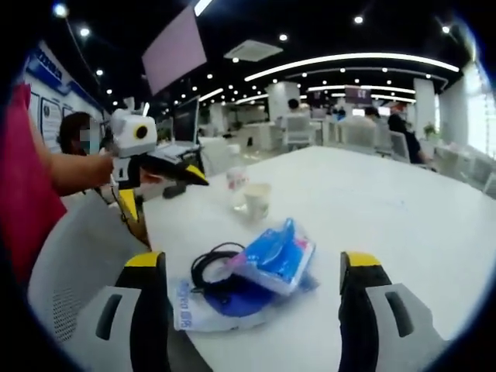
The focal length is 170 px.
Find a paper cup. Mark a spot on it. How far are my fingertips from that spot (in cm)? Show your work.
Where the fingertips would meet: at (265, 250), depth ≈ 12.8 cm
Paper cup: at (257, 193), depth ≈ 37.1 cm
Ahead = object depth − fingertip depth = 37.1 − 12.8 = 24.3 cm
Right of the fingertips ≈ 0.3 cm
Down from the fingertips ≈ -3.2 cm
Total distance = √(ahead² + right² + down²) = √(24.3² + 0.3² + (-3.2)²) = 24.5 cm
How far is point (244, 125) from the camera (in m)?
5.047
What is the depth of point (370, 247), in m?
0.249
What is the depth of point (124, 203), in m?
0.155
